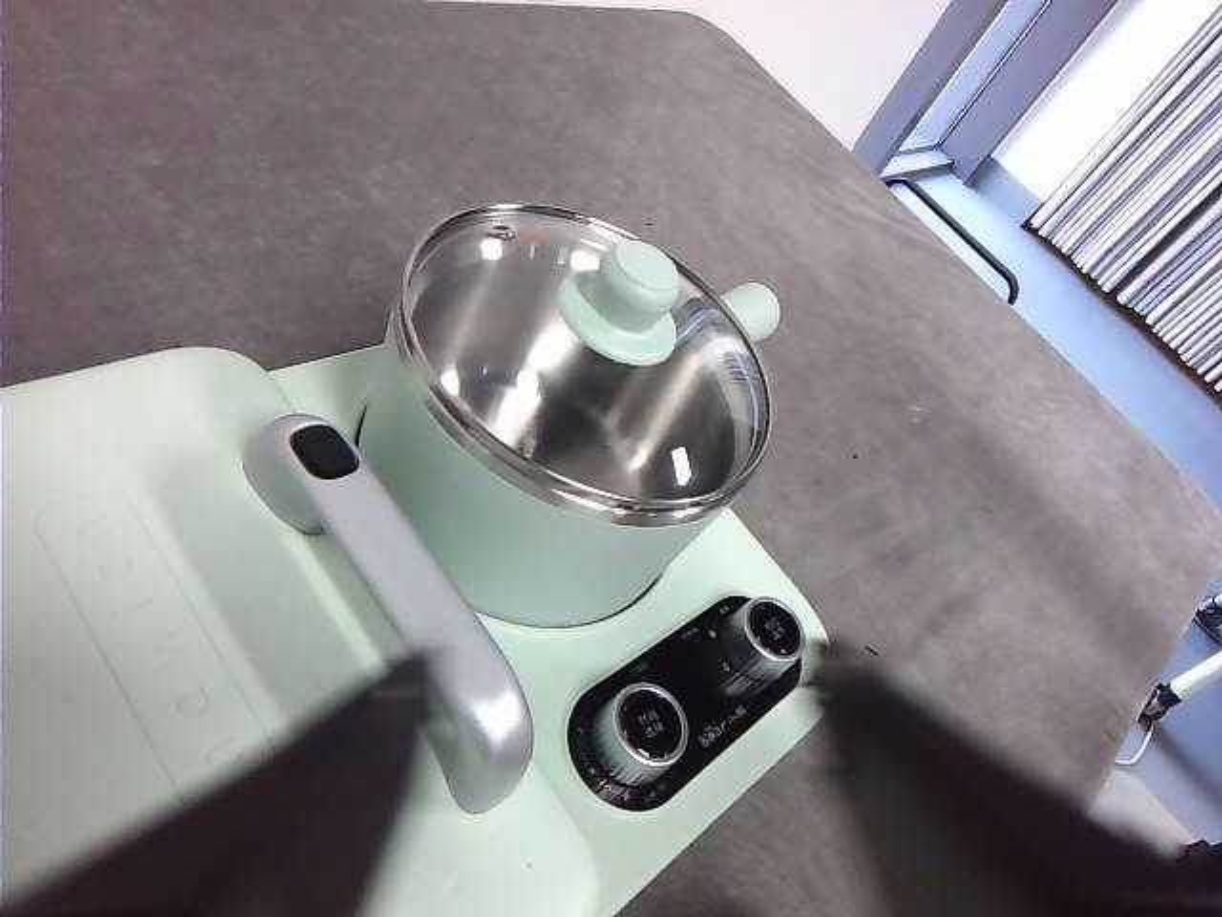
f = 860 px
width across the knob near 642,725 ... 3.7 centimeters
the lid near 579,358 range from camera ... 32.0 centimeters
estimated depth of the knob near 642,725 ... 33.0 centimeters
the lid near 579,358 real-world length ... 15.2 centimeters
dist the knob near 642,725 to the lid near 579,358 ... 14.1 centimeters
